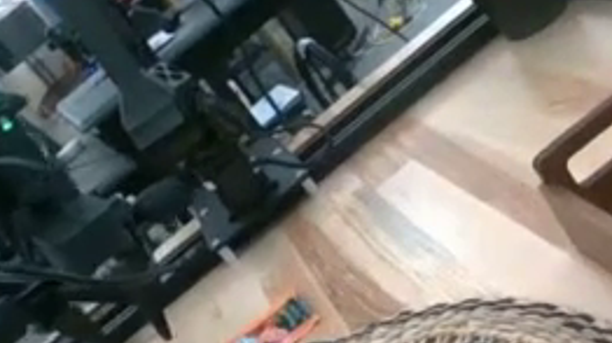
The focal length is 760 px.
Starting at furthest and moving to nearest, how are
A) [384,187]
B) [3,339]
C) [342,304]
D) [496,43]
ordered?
1. [496,43]
2. [384,187]
3. [342,304]
4. [3,339]

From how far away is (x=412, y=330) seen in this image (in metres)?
0.465

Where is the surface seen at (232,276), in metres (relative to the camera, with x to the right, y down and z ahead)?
(-0.069, 0.100, 0.716)

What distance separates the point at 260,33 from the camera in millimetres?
1160

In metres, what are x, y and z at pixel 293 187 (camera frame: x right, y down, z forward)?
(-0.012, 0.017, 0.756)

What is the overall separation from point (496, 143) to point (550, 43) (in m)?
0.141

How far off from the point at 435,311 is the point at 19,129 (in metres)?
0.302

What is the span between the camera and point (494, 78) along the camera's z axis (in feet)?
2.290

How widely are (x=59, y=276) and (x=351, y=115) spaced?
38.0 cm

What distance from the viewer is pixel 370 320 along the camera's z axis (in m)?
0.508

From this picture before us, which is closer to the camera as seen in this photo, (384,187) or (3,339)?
(3,339)

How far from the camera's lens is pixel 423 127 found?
71.1 cm

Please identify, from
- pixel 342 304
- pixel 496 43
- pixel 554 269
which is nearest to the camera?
pixel 554 269

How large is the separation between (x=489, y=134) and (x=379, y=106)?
0.177m

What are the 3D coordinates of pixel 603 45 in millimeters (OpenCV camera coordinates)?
(239, -100, 612)

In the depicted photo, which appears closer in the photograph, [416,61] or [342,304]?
[342,304]

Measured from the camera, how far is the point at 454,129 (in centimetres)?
66.6

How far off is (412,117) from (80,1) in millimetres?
321

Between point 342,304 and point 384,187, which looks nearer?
point 342,304

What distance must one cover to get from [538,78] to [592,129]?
9.34 inches

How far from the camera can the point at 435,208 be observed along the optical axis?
1.893 feet

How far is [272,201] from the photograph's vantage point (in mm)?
751

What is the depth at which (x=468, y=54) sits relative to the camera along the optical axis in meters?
0.775
